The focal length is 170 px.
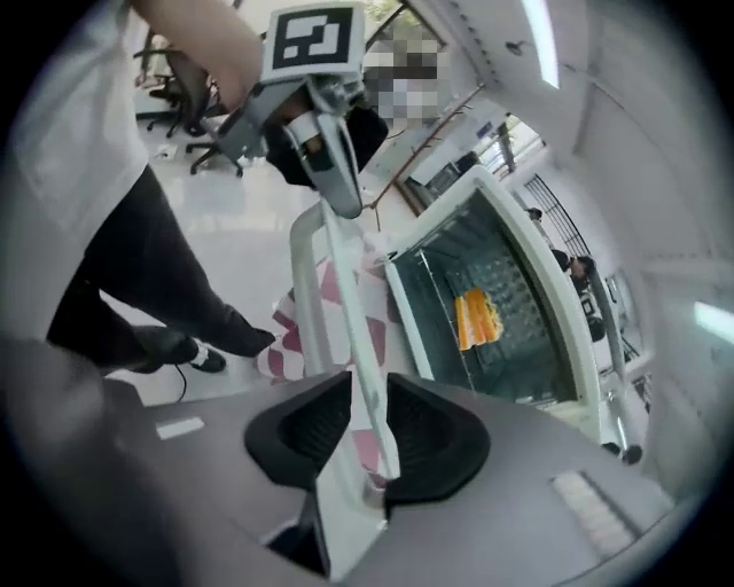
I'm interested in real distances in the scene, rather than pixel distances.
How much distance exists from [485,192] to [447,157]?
3.882m

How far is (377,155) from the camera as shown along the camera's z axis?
2.481m

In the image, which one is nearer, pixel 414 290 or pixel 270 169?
pixel 414 290

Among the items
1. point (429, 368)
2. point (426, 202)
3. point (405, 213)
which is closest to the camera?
point (429, 368)

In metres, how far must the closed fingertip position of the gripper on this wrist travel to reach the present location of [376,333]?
0.189

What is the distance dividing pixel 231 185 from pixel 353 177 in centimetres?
158.5

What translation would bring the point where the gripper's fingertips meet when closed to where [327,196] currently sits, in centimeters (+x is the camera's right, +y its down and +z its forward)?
(-3.4, -13.7, 4.2)

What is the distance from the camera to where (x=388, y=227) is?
2.021 m

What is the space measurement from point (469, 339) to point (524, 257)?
148mm

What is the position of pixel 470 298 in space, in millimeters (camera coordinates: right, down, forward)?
(183, 23, 291)

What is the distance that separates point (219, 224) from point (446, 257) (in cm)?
130.9

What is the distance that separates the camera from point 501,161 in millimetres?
3465

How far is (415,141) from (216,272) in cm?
325.8

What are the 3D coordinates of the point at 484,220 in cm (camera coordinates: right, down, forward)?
(20.6, -11.9, 27.0)

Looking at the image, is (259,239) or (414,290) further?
(259,239)

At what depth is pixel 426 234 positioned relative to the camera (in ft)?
0.972

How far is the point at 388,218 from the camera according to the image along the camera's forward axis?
84.92 inches

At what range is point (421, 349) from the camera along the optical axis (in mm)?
292

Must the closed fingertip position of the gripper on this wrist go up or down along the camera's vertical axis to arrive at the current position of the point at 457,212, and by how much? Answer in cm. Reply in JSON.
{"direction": "up", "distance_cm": 17.5}

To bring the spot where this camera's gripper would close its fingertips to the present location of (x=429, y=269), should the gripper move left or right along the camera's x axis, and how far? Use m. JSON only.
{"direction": "right", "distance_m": 0.117}

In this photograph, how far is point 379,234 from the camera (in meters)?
0.443

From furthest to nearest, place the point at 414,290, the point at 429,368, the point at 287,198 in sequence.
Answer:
the point at 287,198, the point at 414,290, the point at 429,368

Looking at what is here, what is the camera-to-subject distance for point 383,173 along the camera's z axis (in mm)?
2778

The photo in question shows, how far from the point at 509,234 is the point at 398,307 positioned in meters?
0.219

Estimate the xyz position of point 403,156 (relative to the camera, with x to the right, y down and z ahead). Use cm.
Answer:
(55.3, -225.9, 256.3)

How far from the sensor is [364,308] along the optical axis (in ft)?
0.990

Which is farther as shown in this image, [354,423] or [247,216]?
[247,216]
